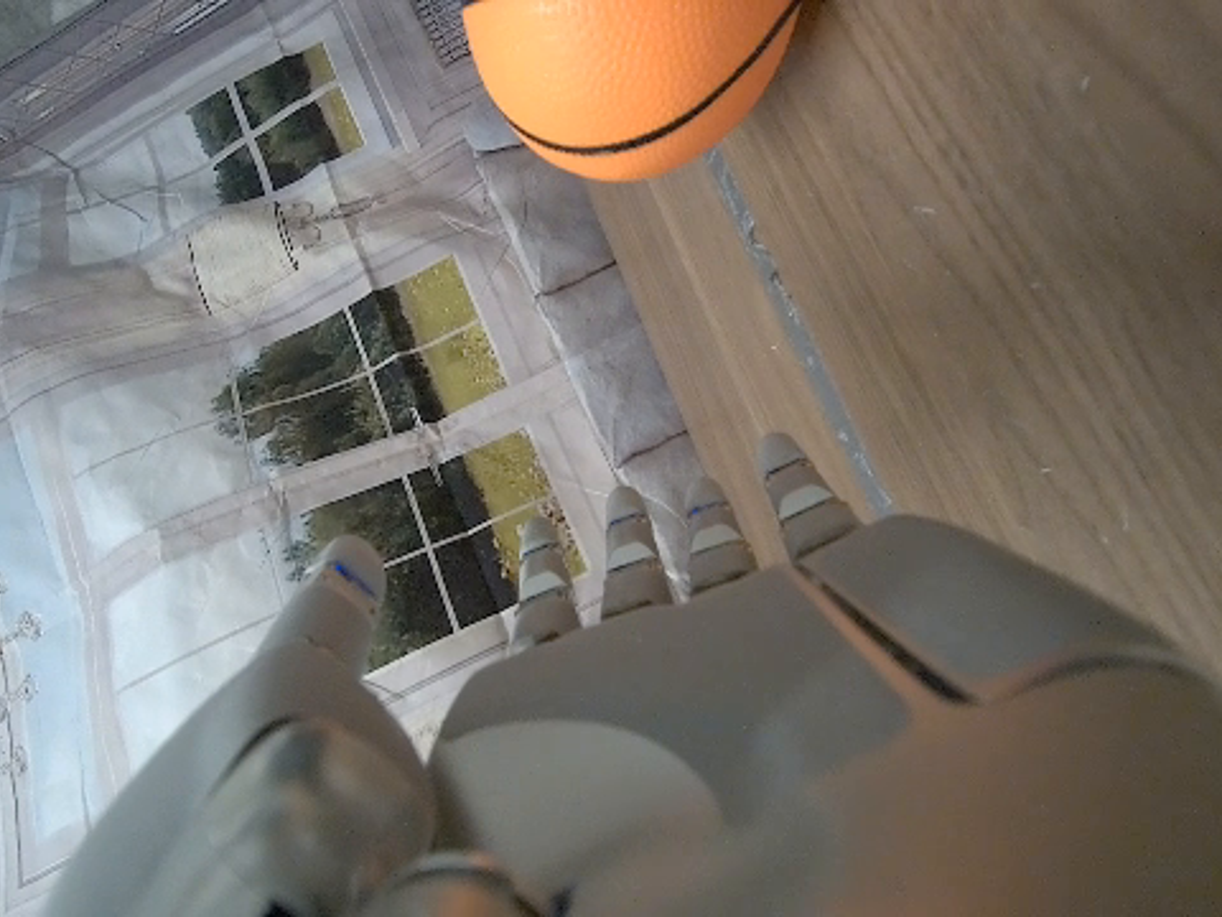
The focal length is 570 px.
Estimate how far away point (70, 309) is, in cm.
60.8
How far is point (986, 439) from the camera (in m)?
0.189
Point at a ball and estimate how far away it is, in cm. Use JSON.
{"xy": [625, 80], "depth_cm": 17.3}
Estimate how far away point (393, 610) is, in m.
0.489
